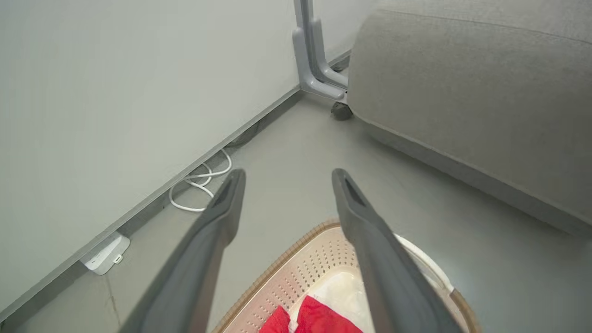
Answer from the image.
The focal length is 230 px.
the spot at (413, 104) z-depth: 403 mm.
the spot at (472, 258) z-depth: 406 mm.
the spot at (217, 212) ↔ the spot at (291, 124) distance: 668 mm.
